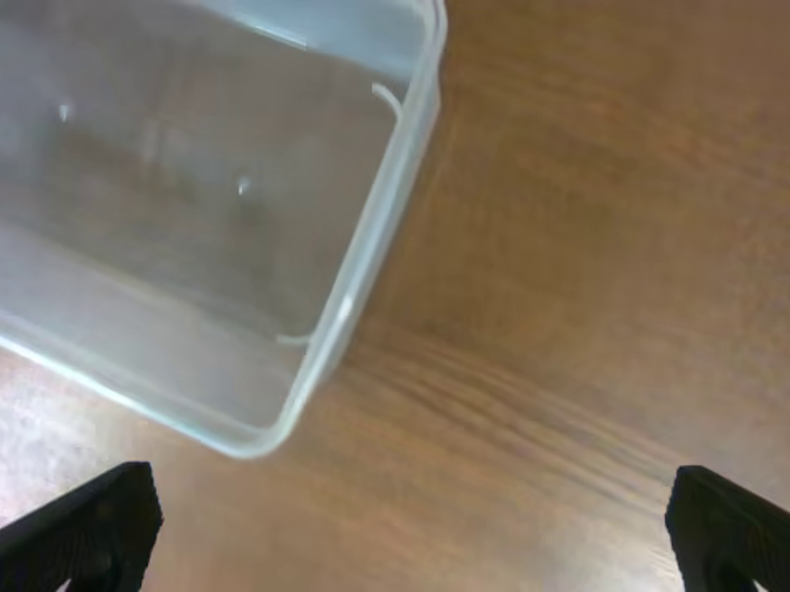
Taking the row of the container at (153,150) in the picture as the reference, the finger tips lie below it.
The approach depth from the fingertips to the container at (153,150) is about 23.7cm.
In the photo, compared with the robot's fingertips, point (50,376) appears higher.
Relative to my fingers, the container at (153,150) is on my left.
